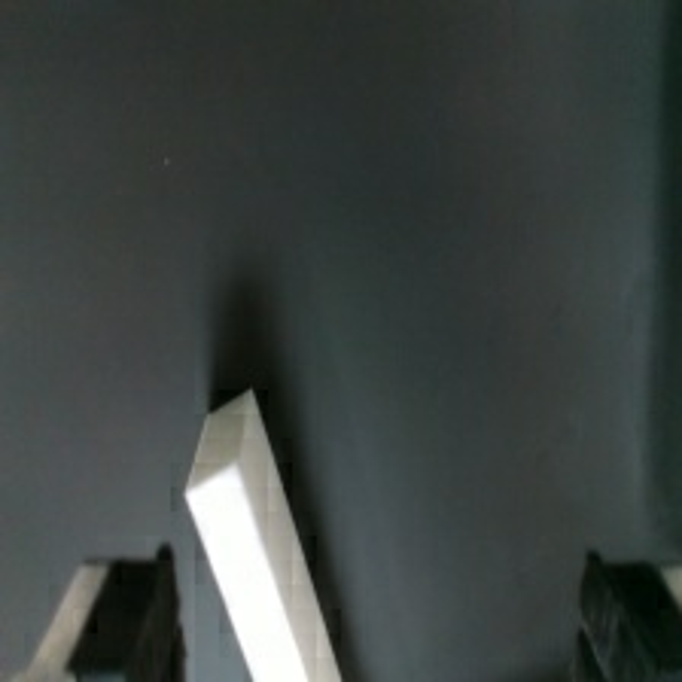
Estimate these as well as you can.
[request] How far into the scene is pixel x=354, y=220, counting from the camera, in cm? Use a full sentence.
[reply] Looking through the camera, pixel x=354, y=220 is about 17.7 cm away.
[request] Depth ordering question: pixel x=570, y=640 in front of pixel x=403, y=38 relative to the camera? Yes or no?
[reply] No
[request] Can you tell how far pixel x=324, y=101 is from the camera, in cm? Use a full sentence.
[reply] In this image, the depth of pixel x=324, y=101 is roughly 16.7 cm.
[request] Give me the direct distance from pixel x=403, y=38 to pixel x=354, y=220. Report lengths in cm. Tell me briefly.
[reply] Straight-line distance, pixel x=403, y=38 to pixel x=354, y=220: 3.9 cm.
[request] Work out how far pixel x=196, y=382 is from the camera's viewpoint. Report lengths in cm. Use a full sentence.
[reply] Measured from the camera, pixel x=196, y=382 is 19.4 cm away.
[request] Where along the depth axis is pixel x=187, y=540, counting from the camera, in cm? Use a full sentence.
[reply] In this image, the depth of pixel x=187, y=540 is roughly 21.3 cm.
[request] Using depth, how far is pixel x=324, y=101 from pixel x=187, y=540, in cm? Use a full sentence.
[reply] The vector from pixel x=324, y=101 to pixel x=187, y=540 has a length of 12.4 cm.
